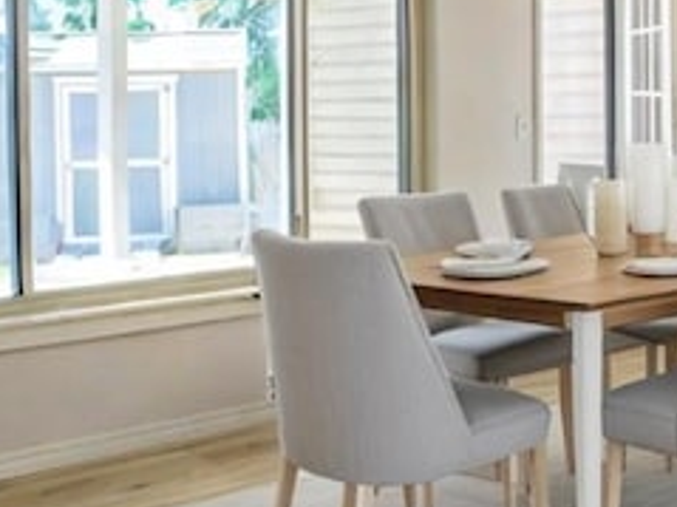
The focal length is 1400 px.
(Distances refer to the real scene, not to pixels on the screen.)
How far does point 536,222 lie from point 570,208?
19 cm

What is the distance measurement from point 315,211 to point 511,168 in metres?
1.04

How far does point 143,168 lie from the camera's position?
5250mm

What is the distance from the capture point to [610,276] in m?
3.33

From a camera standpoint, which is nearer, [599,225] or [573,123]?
[599,225]

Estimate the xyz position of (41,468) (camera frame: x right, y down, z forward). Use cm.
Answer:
(-96, 70, 479)

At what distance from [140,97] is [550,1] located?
2463 mm

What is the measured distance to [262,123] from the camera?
5.55 meters

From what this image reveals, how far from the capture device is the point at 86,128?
5.09 meters

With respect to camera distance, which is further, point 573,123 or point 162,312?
point 573,123

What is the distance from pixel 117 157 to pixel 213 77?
0.51m

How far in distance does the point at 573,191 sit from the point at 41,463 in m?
2.02

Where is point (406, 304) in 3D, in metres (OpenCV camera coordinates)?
(0.14, 0.10, 2.88)

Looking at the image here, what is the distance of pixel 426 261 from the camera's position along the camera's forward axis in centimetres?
376

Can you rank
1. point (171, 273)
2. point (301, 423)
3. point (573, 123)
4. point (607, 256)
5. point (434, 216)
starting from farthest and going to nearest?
point (573, 123) → point (171, 273) → point (434, 216) → point (607, 256) → point (301, 423)

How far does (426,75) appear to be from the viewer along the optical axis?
5.91 meters

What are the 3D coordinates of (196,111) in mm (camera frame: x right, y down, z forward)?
(-523, -534, 5386)

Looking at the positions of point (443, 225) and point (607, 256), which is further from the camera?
point (443, 225)

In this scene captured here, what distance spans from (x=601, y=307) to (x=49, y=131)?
2622 mm

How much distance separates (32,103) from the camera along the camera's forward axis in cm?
490

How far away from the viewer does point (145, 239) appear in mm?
5274

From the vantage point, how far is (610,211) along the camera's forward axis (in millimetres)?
3787

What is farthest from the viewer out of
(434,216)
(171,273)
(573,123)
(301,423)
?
(573,123)
